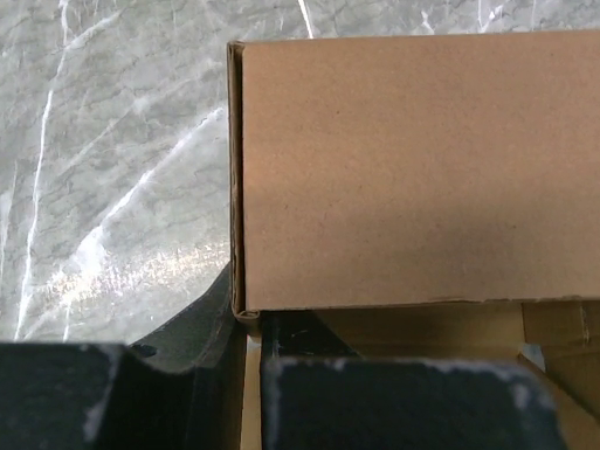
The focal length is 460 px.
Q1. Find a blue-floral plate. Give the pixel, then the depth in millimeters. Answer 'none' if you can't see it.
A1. none

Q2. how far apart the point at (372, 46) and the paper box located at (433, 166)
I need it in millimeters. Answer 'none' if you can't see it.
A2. 29

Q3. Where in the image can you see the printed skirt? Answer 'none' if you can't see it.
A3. none

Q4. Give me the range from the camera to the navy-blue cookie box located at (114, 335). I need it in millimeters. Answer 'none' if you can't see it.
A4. none

